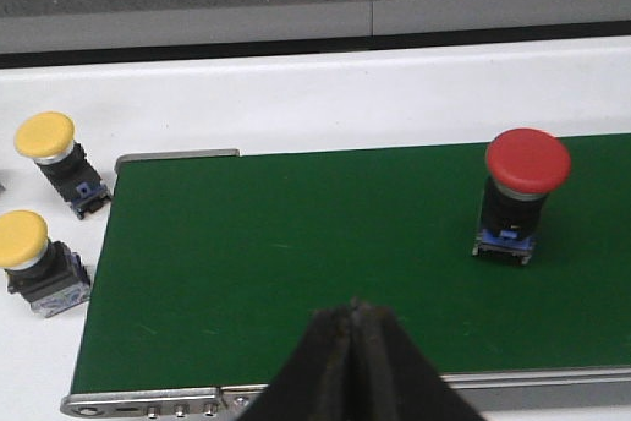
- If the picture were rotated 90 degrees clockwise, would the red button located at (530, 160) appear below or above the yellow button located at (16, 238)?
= below
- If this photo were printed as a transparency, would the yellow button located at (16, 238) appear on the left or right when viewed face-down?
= right
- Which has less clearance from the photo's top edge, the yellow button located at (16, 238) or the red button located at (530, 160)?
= the red button
